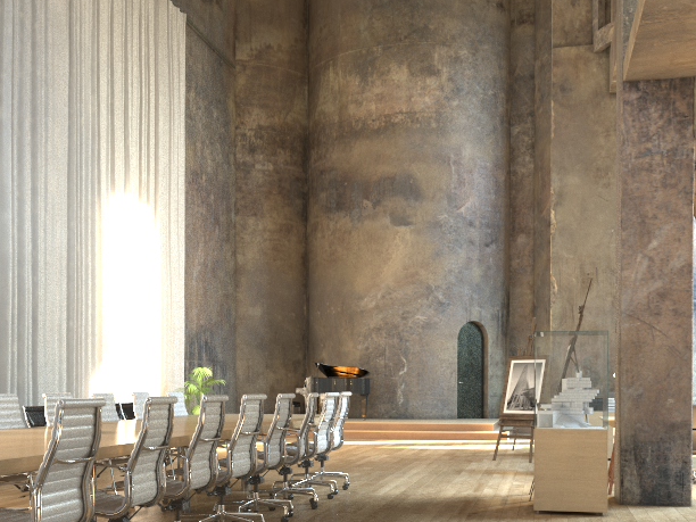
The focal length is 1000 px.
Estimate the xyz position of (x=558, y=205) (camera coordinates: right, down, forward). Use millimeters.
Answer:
(3341, -848, 16503)

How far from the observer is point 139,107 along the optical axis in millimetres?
18550

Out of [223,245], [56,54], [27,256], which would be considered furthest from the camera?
[223,245]

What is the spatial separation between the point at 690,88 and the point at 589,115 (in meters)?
7.16

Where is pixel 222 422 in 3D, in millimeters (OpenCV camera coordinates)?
(-811, 1039, 6357)

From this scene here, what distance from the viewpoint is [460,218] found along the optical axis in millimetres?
23749

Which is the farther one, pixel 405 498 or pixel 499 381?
pixel 499 381

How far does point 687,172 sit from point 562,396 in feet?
60.3

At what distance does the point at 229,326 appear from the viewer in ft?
77.9

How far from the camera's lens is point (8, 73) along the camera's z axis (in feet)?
45.5

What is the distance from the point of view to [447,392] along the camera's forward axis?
2314 cm

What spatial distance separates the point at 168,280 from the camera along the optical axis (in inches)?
766

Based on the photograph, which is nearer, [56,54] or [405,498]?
[405,498]

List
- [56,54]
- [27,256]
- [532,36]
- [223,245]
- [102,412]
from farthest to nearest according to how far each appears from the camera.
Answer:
[532,36], [223,245], [56,54], [27,256], [102,412]

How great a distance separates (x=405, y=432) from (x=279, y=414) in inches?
514

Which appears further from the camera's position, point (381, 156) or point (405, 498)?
point (381, 156)

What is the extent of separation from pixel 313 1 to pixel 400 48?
3186 millimetres

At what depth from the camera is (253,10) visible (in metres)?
25.4

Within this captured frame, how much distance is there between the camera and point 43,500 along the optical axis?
419 centimetres

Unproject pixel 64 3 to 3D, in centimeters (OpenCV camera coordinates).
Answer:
(-437, -392, 1575)

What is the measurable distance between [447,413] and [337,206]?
18.3ft

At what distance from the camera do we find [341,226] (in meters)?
24.2

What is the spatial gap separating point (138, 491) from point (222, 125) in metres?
19.2
